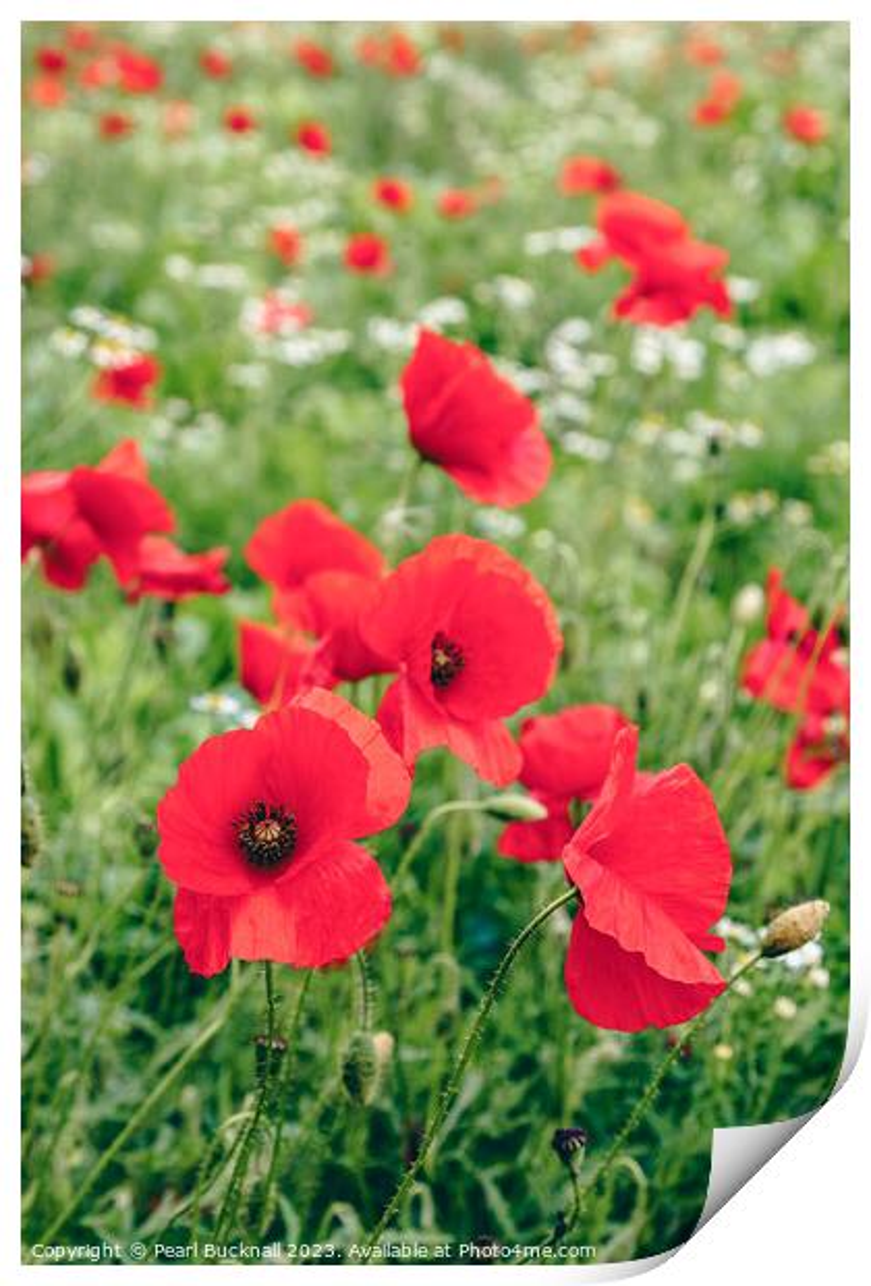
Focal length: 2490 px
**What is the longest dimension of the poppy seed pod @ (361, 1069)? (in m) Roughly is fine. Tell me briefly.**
Maybe 0.02 m.

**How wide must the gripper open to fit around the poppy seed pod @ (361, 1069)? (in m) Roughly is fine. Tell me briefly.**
Probably around 0.01 m.

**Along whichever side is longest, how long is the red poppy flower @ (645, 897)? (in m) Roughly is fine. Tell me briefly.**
Roughly 0.07 m at its longest.

